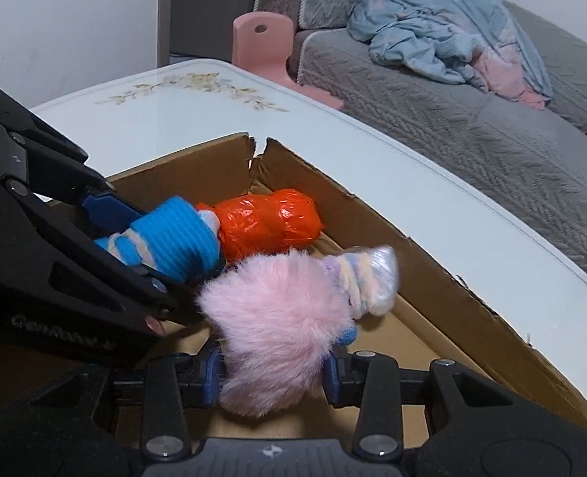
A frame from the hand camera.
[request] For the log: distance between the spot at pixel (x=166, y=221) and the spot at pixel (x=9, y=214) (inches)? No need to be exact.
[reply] 3
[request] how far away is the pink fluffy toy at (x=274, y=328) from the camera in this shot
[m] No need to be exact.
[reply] 0.11
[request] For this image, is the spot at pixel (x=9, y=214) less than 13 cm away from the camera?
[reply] Yep.
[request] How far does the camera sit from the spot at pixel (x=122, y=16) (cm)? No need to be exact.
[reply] 102
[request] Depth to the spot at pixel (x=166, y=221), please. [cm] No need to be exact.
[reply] 15
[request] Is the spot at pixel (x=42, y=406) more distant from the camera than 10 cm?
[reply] Nope.
